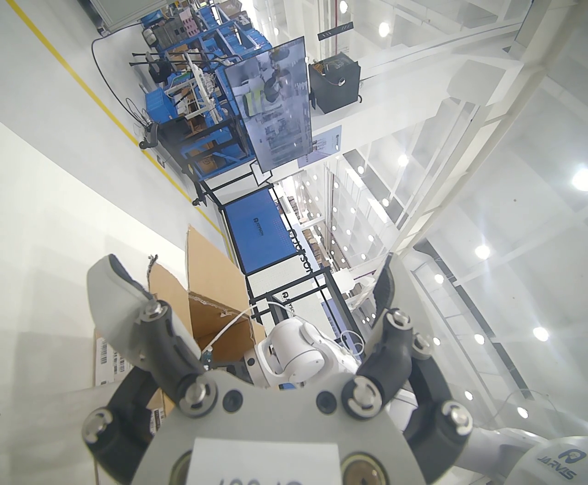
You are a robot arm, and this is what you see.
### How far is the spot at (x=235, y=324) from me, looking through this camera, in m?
0.592m

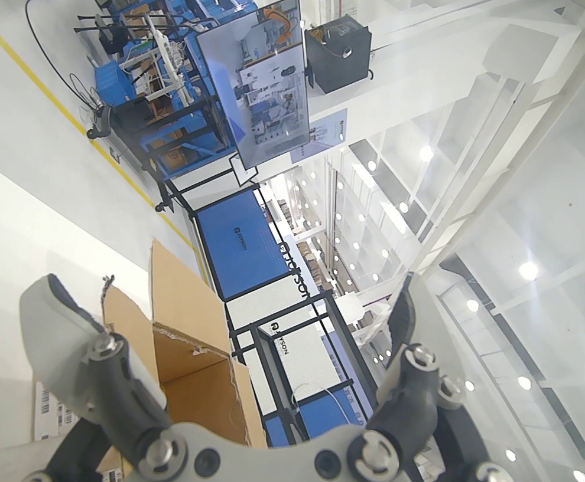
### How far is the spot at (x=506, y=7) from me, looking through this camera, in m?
4.106m

